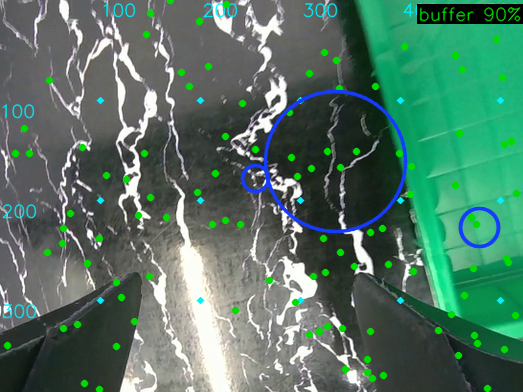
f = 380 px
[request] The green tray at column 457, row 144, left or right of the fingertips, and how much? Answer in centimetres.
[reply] 15.3 centimeters right
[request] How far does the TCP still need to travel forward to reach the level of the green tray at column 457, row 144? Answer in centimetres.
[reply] 14.2 centimeters
